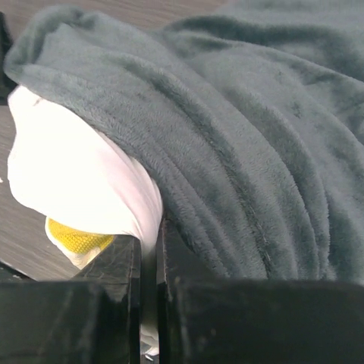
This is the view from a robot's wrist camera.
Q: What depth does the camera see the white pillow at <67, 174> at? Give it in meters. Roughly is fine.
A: 0.13
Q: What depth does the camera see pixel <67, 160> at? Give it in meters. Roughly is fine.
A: 0.13
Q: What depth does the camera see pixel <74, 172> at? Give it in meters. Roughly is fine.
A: 0.13
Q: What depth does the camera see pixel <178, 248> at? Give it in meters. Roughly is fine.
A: 0.10
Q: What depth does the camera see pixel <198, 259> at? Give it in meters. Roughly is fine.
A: 0.10
